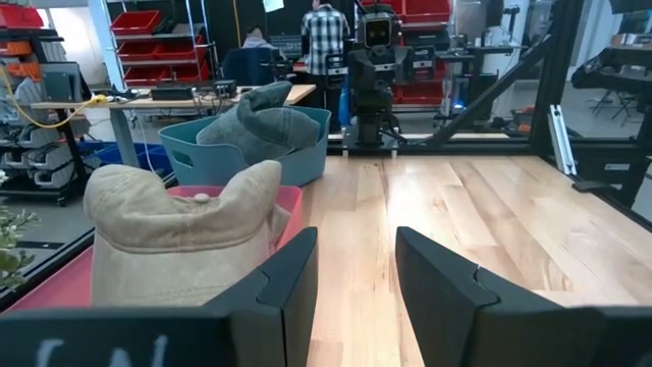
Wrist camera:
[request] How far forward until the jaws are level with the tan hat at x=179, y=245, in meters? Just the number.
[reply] 0.138
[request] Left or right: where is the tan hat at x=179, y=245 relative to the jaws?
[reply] left
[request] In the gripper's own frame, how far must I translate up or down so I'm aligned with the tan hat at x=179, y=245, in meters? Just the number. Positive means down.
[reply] 0.081
